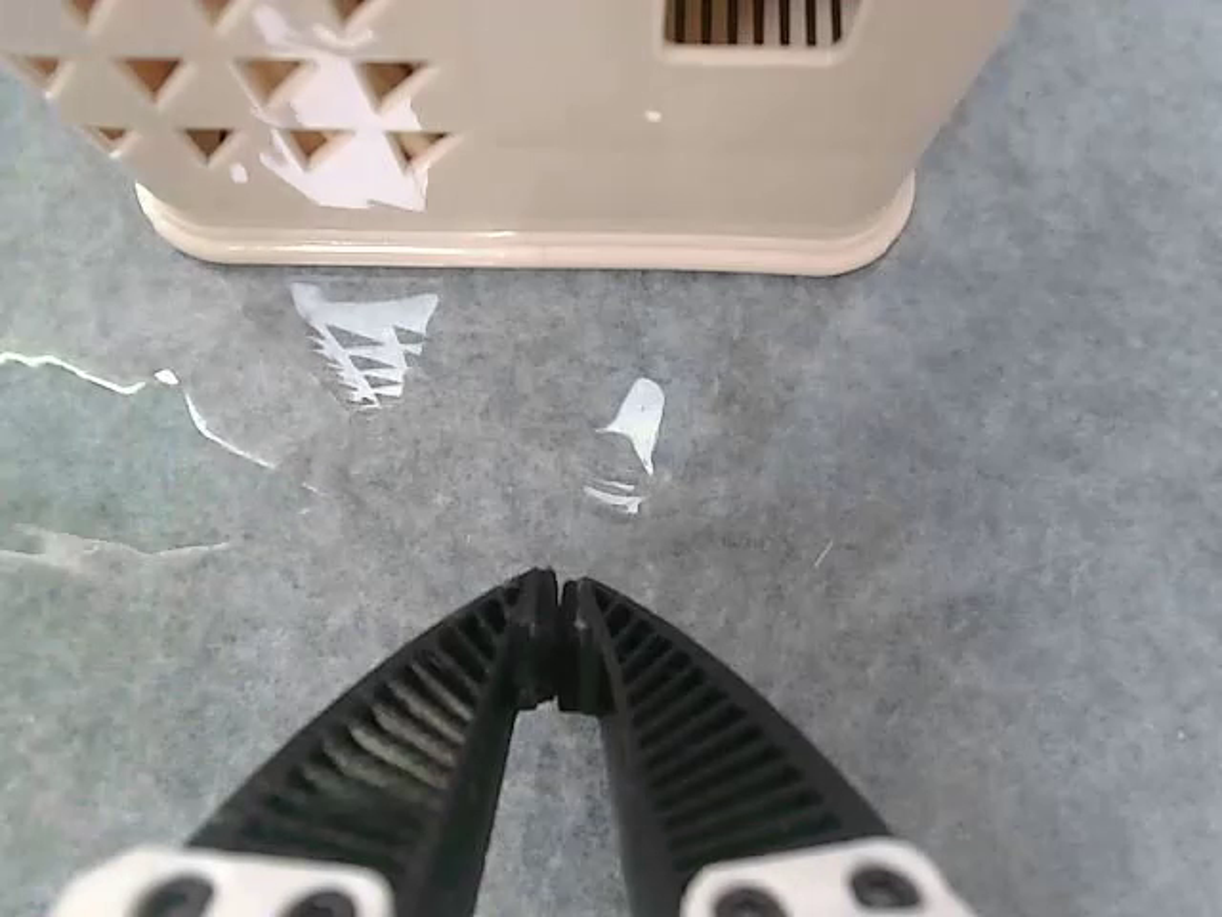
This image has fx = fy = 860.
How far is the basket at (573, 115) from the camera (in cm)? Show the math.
Physical size ≈ 13.0 cm
Edge pixels: (92, 138), (932, 138)
Size in pixels = 932 - 92 = 840 px
Distance from the camera = focal length · physical size / size in pixels = 860 · 13.0 / 840 = 13.3 cm
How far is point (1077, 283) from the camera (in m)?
0.17
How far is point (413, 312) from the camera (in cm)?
16.8
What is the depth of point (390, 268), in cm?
17.0
